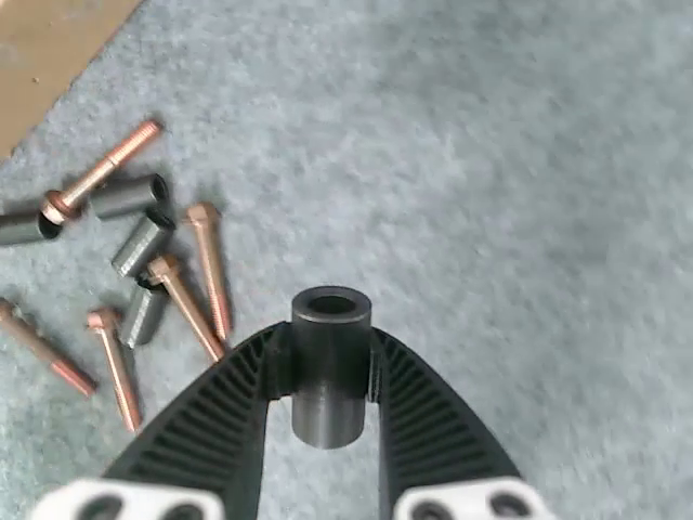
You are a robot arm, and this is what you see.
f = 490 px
**Along whichever side is longest, how long is the black sleeve? Report lengths in centimeters. Use a full sentence.**
Physically, the black sleeve is about 4.3 cm in length.

**The black sleeve less wide than 4.3 cm?**
yes

**Camera distance of the black sleeve? Report lengths in centimeters. Use a full sentence.**
The estimated depth of the black sleeve from the camera is 12.1 cm.

